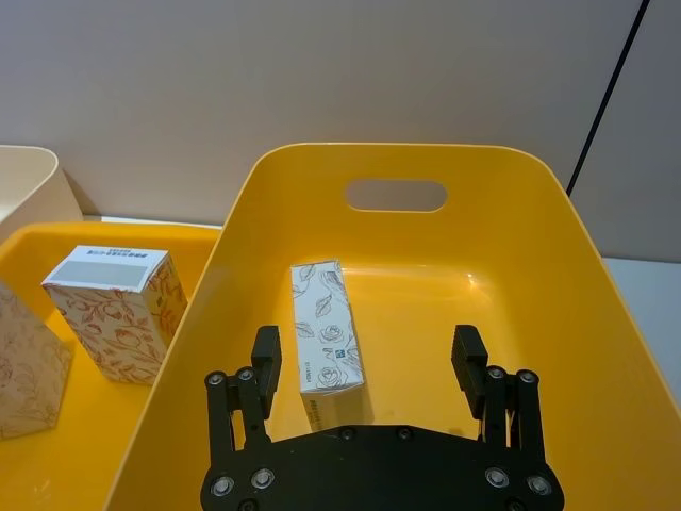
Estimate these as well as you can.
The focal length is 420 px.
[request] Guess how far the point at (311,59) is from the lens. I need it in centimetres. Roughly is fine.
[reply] 30
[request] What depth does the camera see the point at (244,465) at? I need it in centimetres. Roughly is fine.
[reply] 11
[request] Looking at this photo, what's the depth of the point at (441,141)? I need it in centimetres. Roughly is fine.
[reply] 33
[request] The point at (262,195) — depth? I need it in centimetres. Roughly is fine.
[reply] 30
